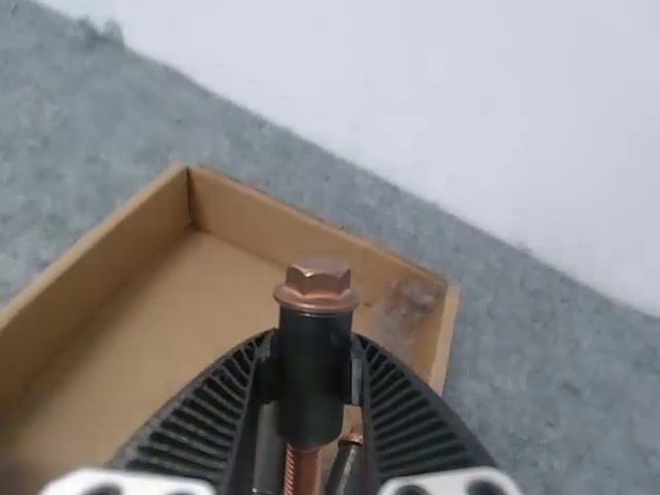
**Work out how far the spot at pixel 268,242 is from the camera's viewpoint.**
29.9 cm

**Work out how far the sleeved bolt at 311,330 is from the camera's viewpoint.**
11.4 cm

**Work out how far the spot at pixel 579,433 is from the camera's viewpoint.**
30.9 cm

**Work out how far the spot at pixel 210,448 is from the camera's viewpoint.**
8.3 cm

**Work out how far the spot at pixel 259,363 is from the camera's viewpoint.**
11.2 cm

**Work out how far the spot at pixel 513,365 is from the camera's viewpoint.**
33.0 cm

